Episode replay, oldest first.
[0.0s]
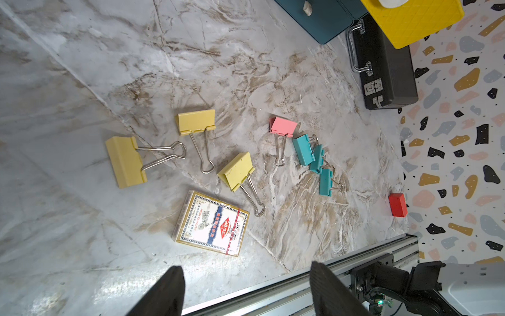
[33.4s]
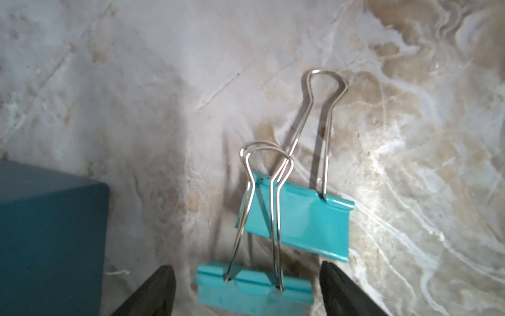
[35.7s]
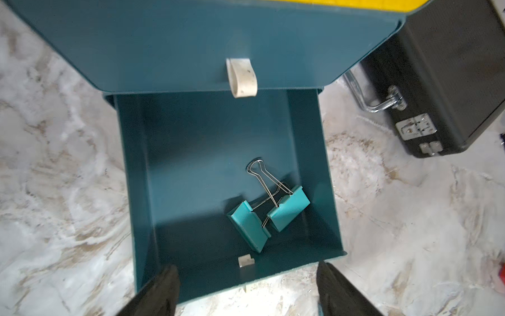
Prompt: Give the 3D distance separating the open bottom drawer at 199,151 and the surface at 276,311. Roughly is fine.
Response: 20cm.

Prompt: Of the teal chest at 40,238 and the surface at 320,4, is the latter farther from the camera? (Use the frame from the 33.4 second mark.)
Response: Yes.

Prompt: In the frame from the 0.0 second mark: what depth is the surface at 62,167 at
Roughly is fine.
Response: 18cm.

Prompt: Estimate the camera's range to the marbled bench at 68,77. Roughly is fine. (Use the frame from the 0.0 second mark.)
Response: 19cm.

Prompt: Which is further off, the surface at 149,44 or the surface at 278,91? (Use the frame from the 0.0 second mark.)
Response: The surface at 278,91.

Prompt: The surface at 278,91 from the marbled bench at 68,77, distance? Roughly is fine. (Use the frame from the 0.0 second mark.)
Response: 29cm.

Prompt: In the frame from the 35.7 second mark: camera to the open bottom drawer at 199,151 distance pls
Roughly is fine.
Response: 22cm.

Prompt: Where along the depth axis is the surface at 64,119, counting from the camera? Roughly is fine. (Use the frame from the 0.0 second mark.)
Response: 18cm.

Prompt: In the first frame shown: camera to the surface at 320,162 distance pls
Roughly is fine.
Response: 38cm.

